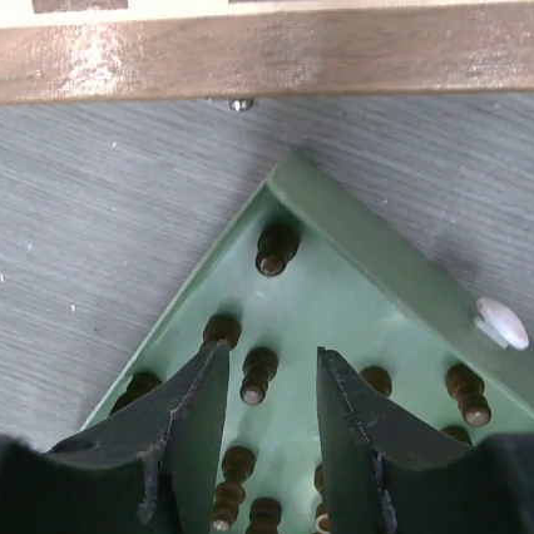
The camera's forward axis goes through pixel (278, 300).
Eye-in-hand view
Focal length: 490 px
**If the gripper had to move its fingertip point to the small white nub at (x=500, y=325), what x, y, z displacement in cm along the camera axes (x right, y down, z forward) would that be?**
7.4, -1.0, 0.7

